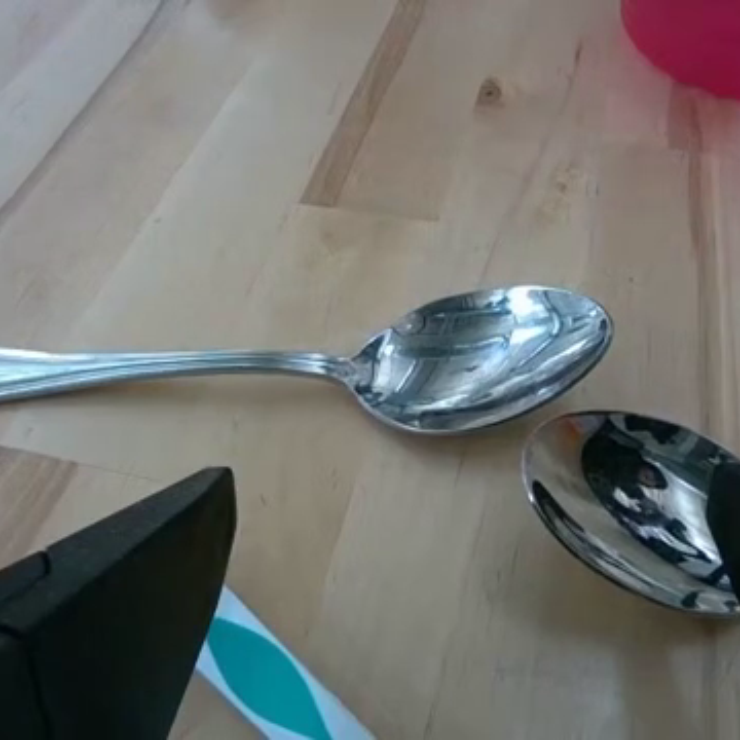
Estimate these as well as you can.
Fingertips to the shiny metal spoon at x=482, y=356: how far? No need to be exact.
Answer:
5 cm
